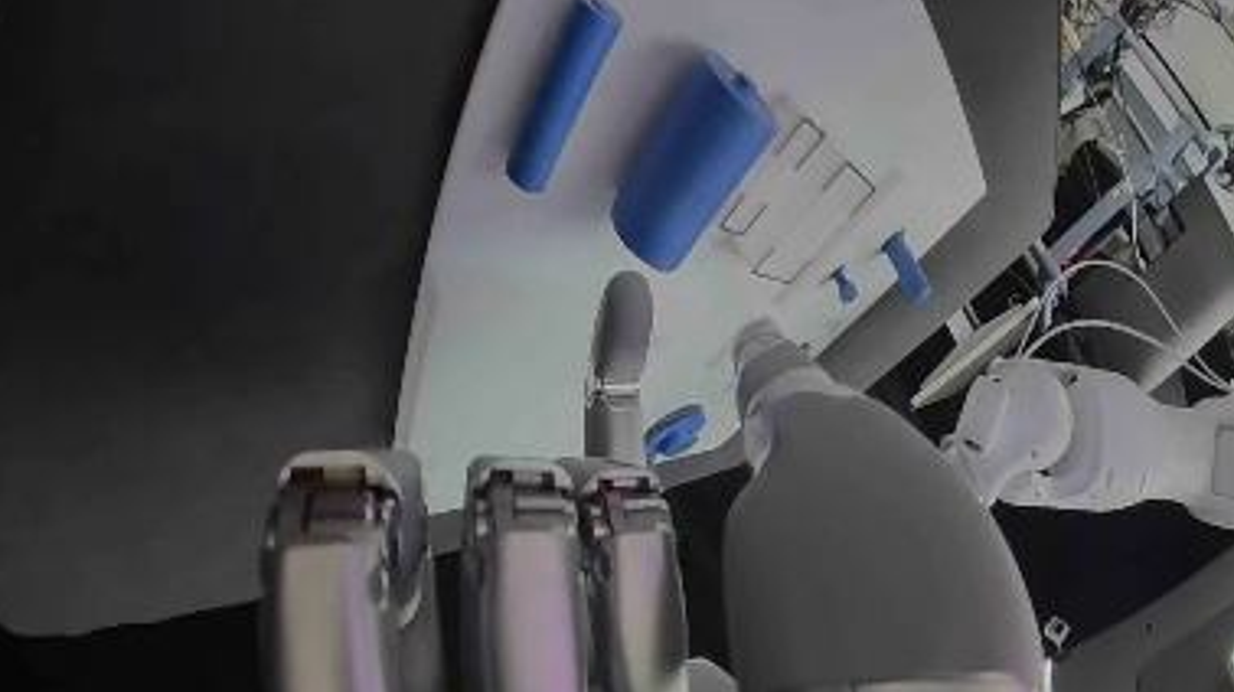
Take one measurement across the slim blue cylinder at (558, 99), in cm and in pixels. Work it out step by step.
Actual span ≈ 4.8 cm
Edges: (519, 185), (603, 1)
Apparent span = √((603 − 519)² + (185 − 1)²) = 202 px
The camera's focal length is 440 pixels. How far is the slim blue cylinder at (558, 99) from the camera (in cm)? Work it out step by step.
Distance = focal length × actual span / apparent span = 440 × 4.8 / 202 = 10.5 cm
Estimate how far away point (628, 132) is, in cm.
14.1
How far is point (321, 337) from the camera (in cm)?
13.9
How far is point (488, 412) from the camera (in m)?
0.223
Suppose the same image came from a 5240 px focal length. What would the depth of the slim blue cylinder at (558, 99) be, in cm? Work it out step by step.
Distance = focal length × actual span / apparent span = 5240 × 4.8 / 202 = 124.5 cm
